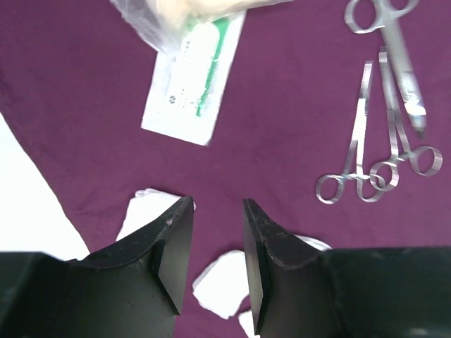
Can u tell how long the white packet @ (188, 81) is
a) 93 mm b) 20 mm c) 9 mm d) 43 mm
a
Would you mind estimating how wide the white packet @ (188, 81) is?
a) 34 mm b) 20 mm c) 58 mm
c
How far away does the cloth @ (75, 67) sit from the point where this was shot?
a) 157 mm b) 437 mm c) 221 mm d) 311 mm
c
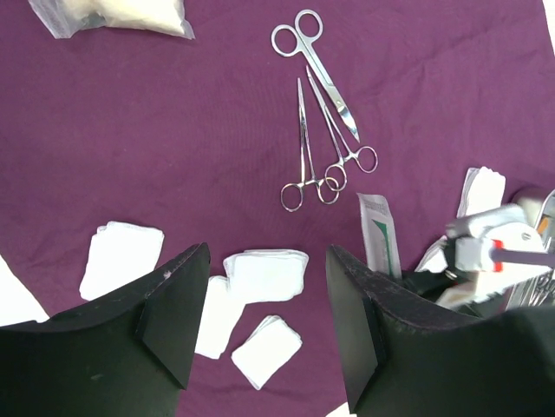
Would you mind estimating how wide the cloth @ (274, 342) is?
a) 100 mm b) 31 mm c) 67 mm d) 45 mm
c
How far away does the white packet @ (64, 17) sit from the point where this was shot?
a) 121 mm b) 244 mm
b
